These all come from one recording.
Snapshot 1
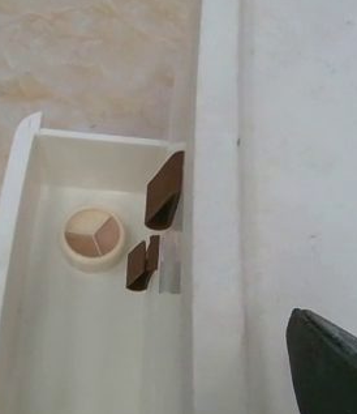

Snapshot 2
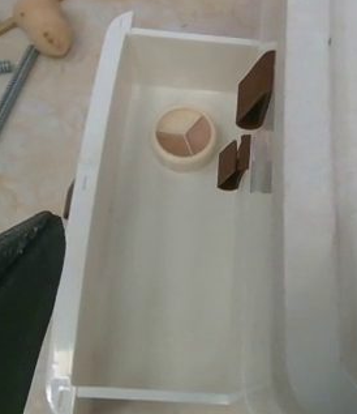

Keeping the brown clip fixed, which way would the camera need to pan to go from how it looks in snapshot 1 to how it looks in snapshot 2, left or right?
left
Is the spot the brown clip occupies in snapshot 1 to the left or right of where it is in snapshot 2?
left
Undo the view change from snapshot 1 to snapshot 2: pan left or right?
right
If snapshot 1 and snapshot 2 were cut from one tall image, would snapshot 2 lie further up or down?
down
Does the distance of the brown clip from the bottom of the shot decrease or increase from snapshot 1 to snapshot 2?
increase
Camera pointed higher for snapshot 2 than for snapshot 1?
no
